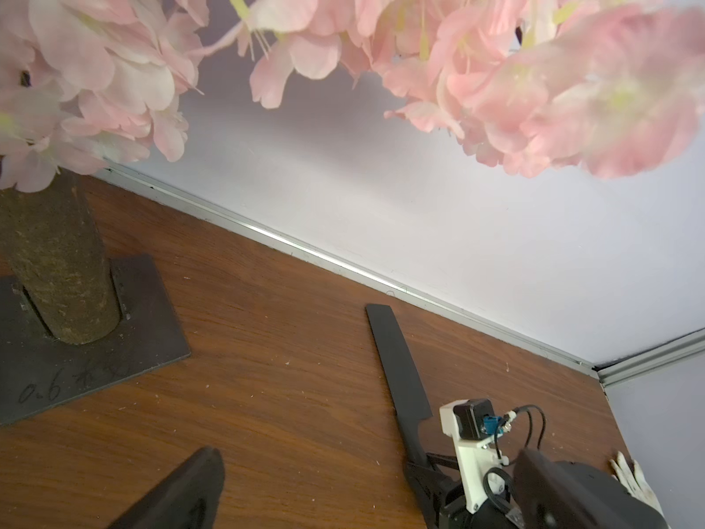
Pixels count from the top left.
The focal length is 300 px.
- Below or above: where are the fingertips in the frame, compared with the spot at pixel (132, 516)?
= above
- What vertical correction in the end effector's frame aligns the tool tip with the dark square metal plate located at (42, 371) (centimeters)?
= down: 10.2
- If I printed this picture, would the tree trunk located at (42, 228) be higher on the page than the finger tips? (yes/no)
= yes
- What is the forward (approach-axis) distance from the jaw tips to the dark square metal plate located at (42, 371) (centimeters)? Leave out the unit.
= 14.1
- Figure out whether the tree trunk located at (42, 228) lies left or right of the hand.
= left
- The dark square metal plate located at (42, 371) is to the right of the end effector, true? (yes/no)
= no
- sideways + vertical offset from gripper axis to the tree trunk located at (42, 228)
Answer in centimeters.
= left: 19.9, up: 3.3
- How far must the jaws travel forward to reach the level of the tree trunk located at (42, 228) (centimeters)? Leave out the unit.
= 11.2
